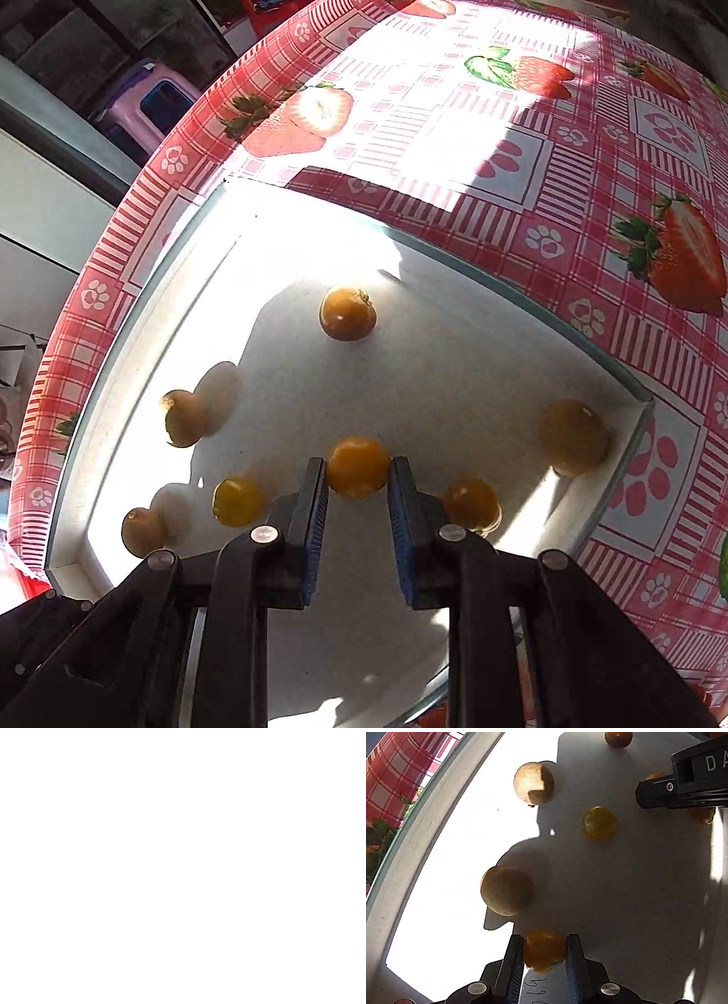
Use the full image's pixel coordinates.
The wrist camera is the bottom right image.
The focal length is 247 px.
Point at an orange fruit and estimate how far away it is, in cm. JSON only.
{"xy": [544, 949], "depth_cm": 11.5}
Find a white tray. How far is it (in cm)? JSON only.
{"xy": [447, 793], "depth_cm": 13.8}
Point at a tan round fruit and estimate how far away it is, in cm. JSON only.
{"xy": [505, 895], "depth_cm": 11.6}
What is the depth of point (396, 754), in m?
0.124
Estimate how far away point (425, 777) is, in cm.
14.9
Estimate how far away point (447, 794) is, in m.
0.139
